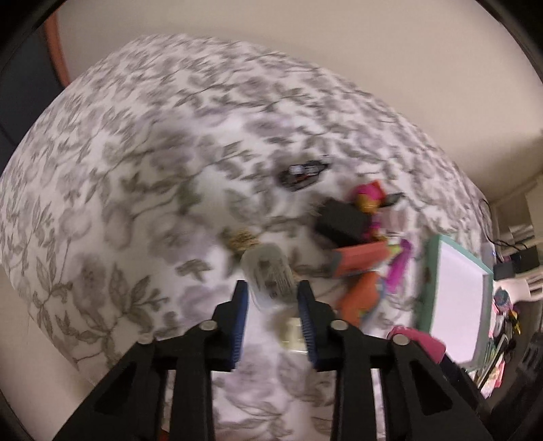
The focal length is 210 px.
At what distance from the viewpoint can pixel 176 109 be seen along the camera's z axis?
0.250 metres

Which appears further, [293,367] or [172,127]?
[172,127]

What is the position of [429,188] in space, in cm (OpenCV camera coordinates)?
(30.3, -8.5, 30.7)

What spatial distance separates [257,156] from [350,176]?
0.132m

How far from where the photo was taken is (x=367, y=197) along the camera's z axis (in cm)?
22.3

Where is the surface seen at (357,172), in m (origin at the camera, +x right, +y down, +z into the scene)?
(0.126, -0.088, 0.275)

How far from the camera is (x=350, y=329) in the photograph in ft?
0.239

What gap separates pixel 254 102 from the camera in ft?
0.917

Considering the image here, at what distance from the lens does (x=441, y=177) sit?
1.095 feet

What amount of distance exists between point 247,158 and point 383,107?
365 mm

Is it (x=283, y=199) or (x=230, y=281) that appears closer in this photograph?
(x=230, y=281)

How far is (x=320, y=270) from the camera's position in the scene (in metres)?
0.222

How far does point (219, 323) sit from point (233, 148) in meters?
0.219

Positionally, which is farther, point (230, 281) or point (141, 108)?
point (141, 108)

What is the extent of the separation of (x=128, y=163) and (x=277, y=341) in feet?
0.906

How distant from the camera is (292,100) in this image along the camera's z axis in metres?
0.297

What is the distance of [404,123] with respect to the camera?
1.182ft

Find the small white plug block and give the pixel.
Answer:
(269,271)
